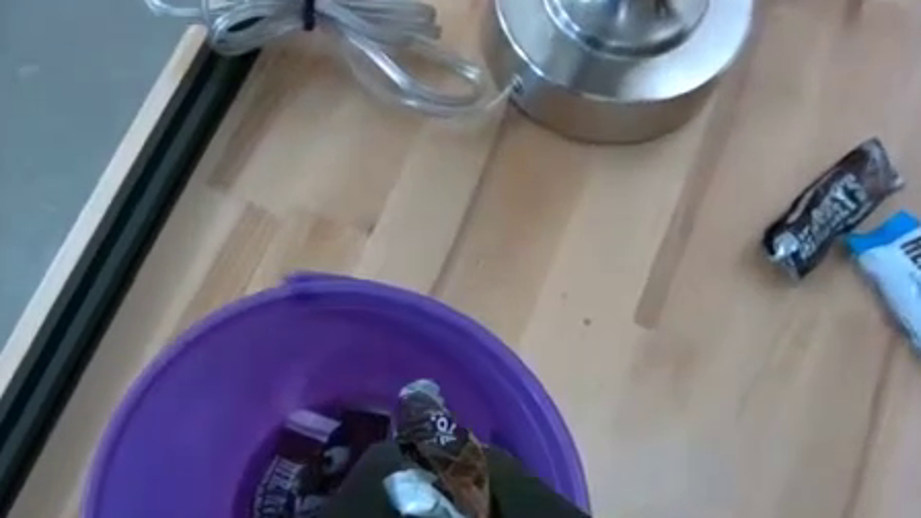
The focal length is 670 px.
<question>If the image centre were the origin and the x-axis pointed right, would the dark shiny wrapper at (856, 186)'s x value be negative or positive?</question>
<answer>positive</answer>
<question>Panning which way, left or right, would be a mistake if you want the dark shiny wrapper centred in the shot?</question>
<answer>left</answer>
